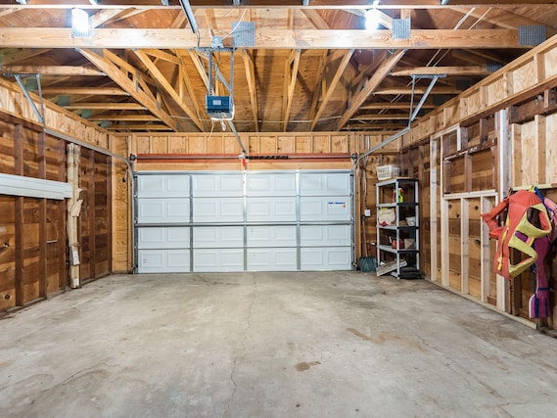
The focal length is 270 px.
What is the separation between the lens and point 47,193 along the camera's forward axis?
4.22 meters

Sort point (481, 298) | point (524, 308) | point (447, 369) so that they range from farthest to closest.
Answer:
point (481, 298) → point (524, 308) → point (447, 369)

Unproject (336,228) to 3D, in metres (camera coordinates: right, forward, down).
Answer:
(1.36, 6.41, 0.46)

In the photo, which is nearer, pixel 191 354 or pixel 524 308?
pixel 191 354

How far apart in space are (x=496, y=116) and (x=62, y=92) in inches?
254

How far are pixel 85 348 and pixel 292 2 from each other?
386 centimetres

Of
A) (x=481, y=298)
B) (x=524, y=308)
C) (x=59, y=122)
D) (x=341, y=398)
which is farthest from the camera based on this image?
(x=59, y=122)

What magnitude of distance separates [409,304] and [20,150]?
6042 millimetres

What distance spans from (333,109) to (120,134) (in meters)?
5.10

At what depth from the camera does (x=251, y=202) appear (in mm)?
6335

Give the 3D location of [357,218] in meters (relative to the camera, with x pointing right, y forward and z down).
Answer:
(1.88, 6.45, 0.23)

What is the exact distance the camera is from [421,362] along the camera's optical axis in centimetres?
239

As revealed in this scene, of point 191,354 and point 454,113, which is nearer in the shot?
point 191,354

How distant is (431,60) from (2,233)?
6.57 m

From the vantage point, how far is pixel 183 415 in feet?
5.78

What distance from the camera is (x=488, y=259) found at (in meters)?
3.86

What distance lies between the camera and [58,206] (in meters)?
4.56

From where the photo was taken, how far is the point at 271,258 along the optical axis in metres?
6.34

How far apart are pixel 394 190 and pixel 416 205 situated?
1.64 ft

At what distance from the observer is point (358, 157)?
6428mm

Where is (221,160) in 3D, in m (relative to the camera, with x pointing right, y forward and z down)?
(-1.35, 6.34, -1.16)

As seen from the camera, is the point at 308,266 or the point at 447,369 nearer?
the point at 447,369

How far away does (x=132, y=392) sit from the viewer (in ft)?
6.51
